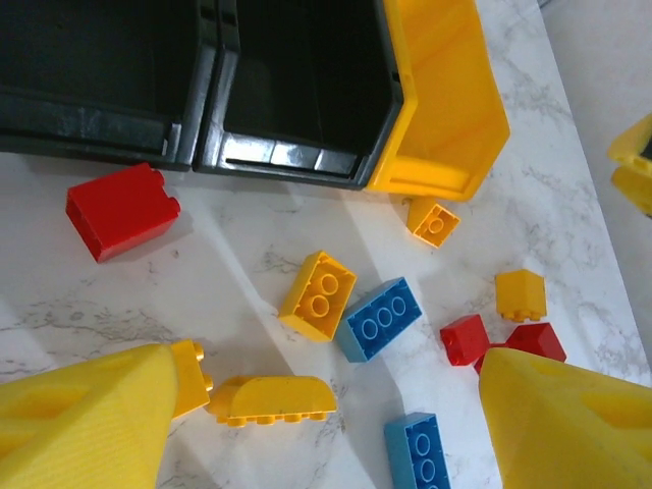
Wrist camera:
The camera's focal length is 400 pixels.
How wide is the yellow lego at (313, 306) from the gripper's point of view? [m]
About 0.035 meters.

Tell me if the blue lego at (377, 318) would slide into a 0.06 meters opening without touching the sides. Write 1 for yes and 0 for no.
1

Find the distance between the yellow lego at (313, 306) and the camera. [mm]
251 millimeters or so.

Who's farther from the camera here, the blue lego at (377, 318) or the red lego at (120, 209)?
The more distant is the blue lego.

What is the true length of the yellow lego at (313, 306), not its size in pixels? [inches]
2.0 inches or so.

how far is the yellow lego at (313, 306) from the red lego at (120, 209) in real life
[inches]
approx 4.8 inches

